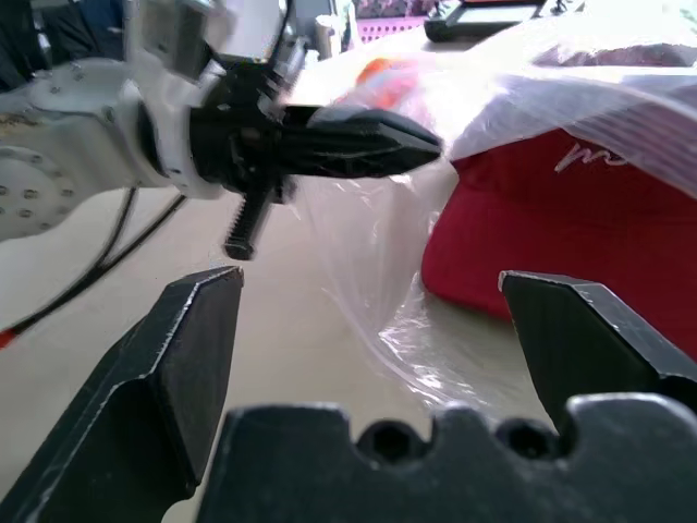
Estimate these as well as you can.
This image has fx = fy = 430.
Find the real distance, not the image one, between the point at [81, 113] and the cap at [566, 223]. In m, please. ~0.271 m
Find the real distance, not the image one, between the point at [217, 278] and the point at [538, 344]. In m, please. ~0.067 m
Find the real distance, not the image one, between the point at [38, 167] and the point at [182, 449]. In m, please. ~0.198 m
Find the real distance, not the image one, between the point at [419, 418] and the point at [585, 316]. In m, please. ~0.131 m
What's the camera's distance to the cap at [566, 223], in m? ~0.263 m
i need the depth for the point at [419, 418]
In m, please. ~0.188 m
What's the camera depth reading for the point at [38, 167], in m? ~0.203 m
